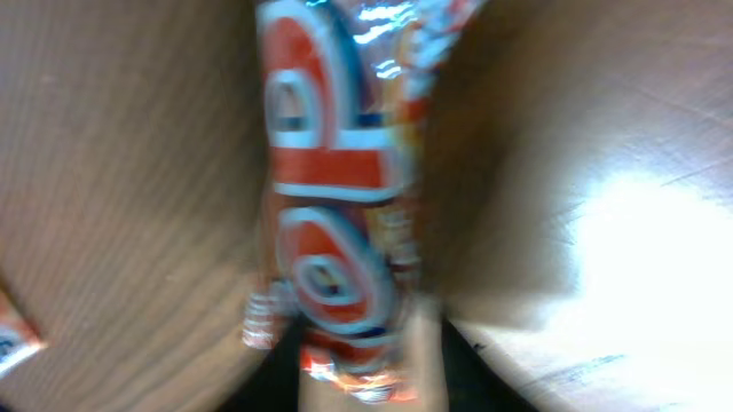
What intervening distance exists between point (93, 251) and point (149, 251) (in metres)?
0.026

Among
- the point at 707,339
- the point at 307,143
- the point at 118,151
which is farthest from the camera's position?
the point at 118,151

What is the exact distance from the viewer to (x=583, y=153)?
0.250 ft

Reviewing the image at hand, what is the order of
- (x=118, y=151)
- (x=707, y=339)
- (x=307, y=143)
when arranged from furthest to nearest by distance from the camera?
1. (x=118, y=151)
2. (x=707, y=339)
3. (x=307, y=143)

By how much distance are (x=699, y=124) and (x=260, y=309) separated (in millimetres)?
119

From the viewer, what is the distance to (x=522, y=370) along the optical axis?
0.101m

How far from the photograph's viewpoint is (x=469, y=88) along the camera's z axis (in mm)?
77

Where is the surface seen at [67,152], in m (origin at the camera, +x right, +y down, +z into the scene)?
(-0.095, -0.016, 0.118)

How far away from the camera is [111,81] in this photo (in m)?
0.102

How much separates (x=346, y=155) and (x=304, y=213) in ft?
0.050

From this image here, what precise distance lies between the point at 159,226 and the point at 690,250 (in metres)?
0.140

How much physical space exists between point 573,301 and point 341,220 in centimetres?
6.2

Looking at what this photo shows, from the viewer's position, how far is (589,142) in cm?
7.5

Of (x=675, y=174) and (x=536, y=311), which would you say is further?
(x=536, y=311)

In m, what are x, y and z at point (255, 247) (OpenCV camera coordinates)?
(-0.032, 0.013, 0.110)

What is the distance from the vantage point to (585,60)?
7.0cm

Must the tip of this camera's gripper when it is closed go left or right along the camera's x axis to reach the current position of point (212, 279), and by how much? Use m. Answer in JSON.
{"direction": "left", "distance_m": 0.049}

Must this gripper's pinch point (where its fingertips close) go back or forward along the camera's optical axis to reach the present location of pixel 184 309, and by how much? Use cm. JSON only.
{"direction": "forward", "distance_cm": 3.6}

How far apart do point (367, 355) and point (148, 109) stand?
0.088 meters

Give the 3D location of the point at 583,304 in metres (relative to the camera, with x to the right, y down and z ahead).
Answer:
(0.053, 0.024, 0.089)

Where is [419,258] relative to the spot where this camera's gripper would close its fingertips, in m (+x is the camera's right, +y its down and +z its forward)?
(0.015, -0.021, 0.001)

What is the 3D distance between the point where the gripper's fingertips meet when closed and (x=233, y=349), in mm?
61

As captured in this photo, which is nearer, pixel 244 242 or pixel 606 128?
pixel 606 128

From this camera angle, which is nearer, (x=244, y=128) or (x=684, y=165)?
(x=684, y=165)

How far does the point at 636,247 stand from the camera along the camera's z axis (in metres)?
0.080

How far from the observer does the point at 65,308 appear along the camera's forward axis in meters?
0.151

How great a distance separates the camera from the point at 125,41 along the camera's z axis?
96 millimetres
